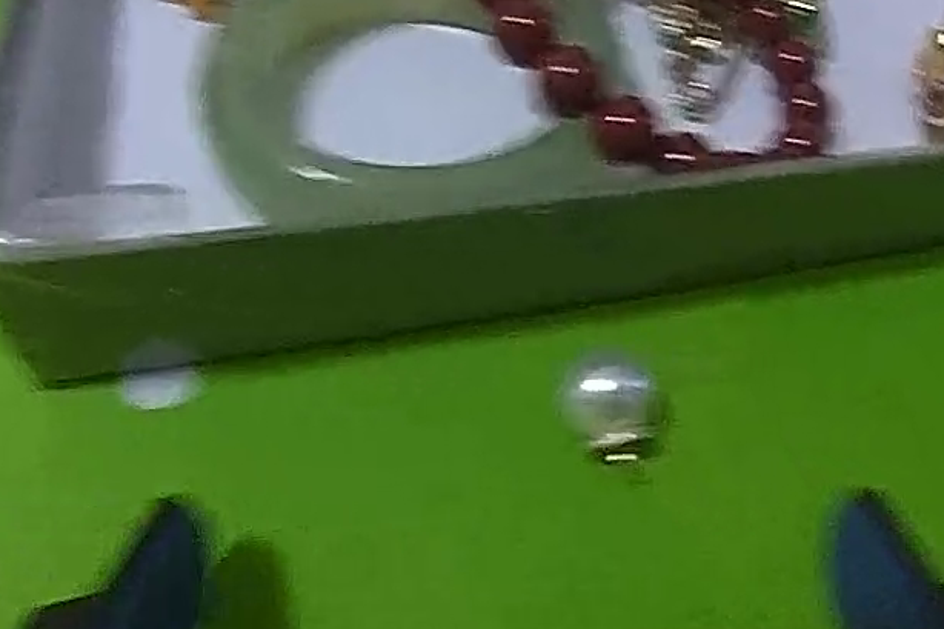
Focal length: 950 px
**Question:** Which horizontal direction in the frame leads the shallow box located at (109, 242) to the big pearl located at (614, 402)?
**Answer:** right

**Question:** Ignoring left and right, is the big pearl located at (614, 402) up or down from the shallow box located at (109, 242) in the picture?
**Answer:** down

